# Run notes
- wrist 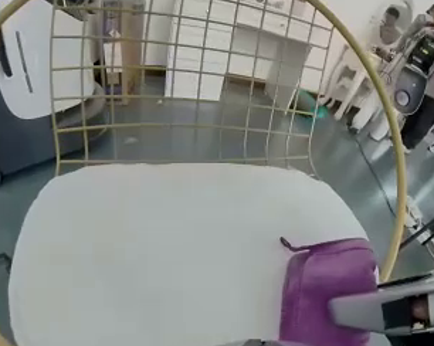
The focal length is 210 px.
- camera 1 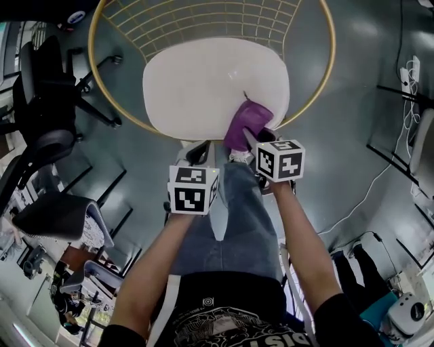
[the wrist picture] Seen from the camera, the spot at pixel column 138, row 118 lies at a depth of 1.33 m.
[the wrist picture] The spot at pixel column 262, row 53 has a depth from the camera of 2.00 m.
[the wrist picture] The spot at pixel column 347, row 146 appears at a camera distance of 1.65 m.
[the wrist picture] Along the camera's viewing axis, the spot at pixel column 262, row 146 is 1.34 m out.
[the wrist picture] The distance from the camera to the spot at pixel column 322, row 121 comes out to 1.94 m.
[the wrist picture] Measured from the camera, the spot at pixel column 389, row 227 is 0.98 m away.
